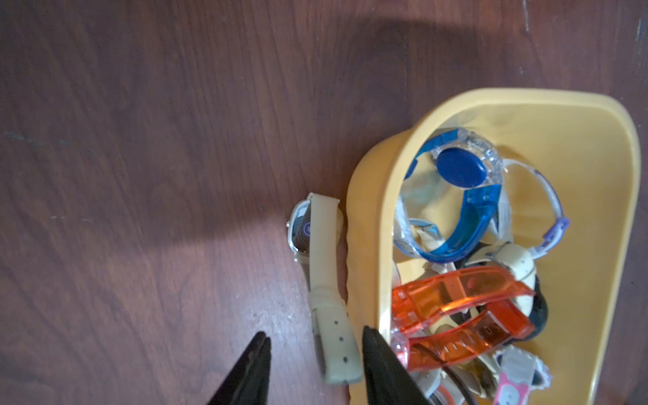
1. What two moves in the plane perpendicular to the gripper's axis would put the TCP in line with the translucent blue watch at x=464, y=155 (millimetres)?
Right 83 mm / up 54 mm.
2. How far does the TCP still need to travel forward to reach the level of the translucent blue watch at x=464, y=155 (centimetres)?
About 6.6 cm.
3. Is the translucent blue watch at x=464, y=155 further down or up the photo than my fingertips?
Up.
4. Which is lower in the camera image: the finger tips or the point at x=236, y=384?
The point at x=236, y=384.
